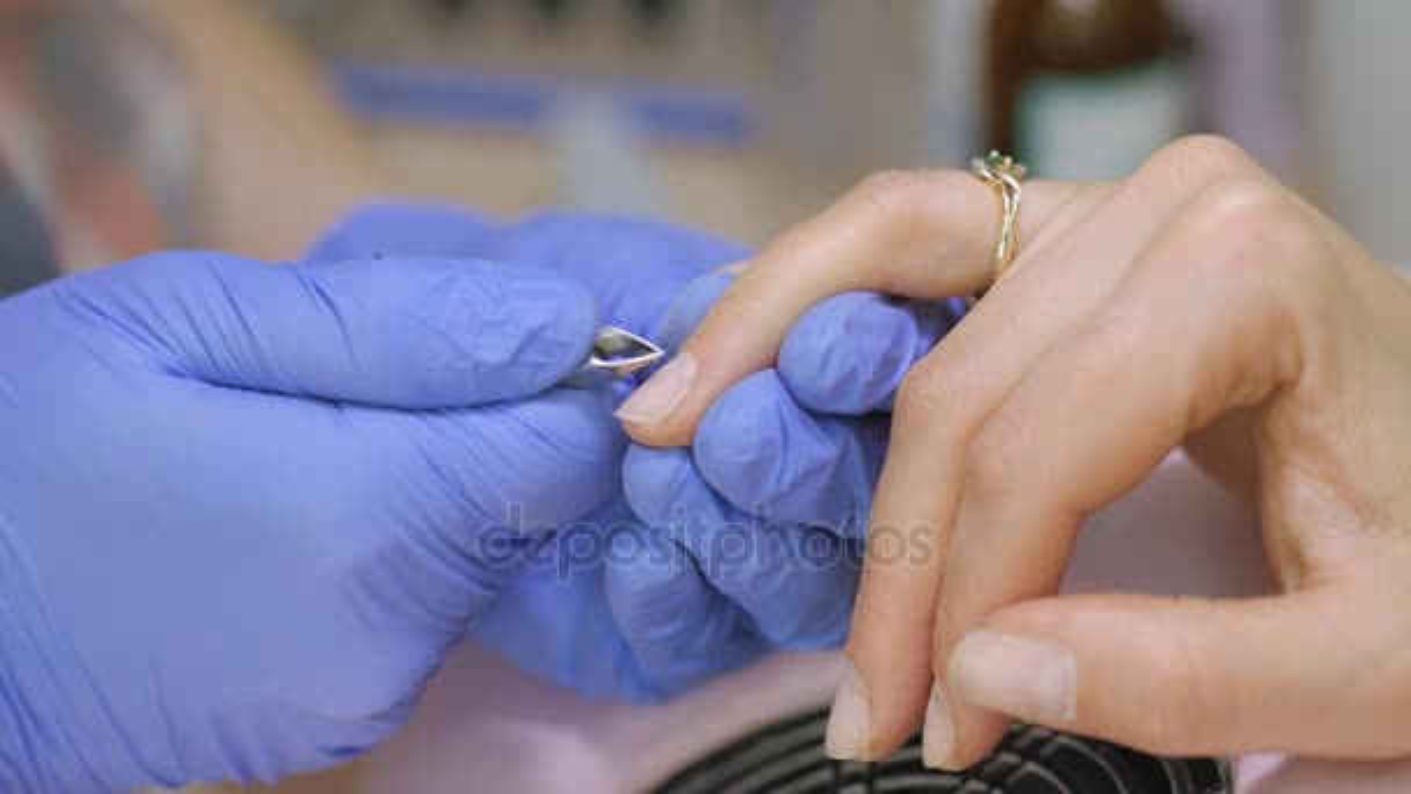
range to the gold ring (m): 0.31
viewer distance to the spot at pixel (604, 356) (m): 0.31
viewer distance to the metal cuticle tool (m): 0.31
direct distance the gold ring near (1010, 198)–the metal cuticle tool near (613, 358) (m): 0.07
